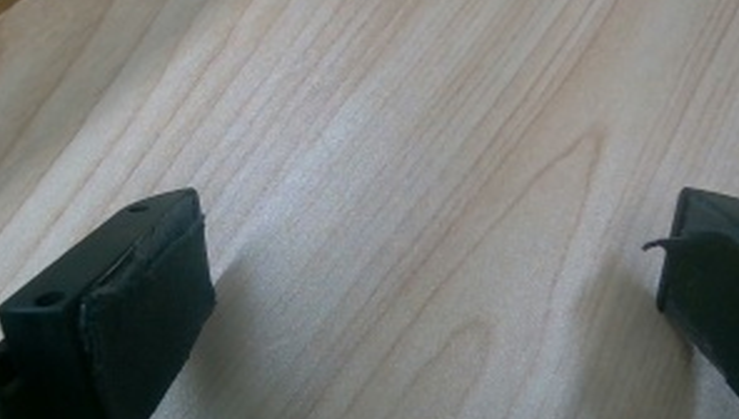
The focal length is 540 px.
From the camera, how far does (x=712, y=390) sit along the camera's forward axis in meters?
0.09

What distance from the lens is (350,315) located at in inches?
3.87

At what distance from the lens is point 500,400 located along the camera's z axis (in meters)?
0.09

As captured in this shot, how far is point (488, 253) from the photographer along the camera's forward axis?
102 millimetres

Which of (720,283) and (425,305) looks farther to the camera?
(425,305)

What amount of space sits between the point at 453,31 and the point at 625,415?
0.292ft

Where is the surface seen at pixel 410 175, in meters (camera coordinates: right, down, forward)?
(0.009, -0.007, 0.111)

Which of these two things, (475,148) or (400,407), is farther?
(475,148)

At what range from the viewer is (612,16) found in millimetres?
127

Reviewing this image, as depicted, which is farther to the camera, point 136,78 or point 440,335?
point 136,78

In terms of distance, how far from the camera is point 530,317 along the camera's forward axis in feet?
0.32

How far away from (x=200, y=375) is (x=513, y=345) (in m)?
0.06

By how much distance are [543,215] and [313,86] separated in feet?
0.19

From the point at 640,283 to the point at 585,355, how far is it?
0.72 inches

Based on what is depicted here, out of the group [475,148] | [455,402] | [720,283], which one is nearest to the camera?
[720,283]

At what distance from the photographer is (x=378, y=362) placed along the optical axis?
0.09m

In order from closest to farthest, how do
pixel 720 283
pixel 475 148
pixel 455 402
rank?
pixel 720 283, pixel 455 402, pixel 475 148

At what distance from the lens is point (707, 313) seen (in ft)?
0.23

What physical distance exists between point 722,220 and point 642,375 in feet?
0.12

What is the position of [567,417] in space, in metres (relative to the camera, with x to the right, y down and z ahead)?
(0.034, 0.035, 0.089)

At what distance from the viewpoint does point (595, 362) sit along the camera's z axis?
0.09 metres

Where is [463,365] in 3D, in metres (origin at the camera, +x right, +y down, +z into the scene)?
(0.016, 0.027, 0.093)
